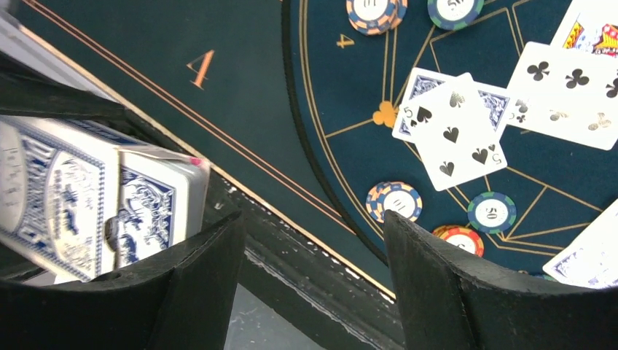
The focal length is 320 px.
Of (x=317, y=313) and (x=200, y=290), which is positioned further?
(x=317, y=313)

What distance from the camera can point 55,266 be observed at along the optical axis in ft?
0.42

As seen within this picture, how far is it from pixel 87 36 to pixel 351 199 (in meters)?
0.37

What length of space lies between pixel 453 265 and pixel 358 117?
23.4 centimetres

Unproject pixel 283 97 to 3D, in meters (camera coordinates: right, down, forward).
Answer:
(-0.032, -0.083, 0.321)

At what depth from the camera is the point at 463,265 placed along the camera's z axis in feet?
0.27

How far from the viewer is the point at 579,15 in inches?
9.13

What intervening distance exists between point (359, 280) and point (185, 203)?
284mm

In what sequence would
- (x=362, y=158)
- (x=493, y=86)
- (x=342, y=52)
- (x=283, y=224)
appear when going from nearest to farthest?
1. (x=493, y=86)
2. (x=342, y=52)
3. (x=362, y=158)
4. (x=283, y=224)

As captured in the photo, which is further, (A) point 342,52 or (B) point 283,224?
(B) point 283,224

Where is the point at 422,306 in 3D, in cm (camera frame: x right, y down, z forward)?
(3.2, 3.8, 9.4)

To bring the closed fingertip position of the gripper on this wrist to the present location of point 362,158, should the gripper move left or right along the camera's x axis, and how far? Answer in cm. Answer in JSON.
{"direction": "right", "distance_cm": 4.9}

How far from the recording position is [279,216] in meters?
0.36

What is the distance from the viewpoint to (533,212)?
276 mm

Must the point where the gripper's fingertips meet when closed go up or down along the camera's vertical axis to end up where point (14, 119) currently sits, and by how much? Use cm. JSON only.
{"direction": "up", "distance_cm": 4.9}

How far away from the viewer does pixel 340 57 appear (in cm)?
29.3

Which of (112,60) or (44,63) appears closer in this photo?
(112,60)

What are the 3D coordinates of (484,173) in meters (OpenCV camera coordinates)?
(0.151, -0.005, 0.280)

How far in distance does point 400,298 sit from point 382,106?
209 mm

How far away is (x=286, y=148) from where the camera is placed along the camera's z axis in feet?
1.10

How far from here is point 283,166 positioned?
34.4 cm

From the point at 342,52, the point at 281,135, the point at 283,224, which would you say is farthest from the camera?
the point at 283,224

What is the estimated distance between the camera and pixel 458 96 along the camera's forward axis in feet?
0.89

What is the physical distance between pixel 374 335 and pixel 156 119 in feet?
1.19

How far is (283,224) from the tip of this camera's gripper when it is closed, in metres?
0.22

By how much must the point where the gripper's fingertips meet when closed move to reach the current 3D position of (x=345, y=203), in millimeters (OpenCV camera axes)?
(34, -1, 181)

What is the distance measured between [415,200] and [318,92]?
0.14 m
